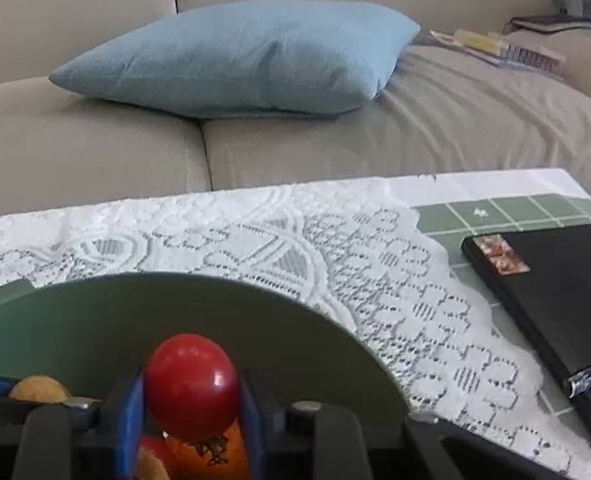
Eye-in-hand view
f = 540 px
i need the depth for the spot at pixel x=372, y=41 64.9cm
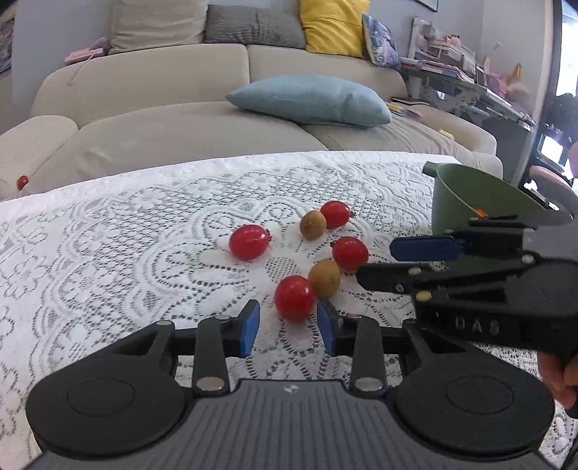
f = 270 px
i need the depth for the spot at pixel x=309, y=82 65.8cm
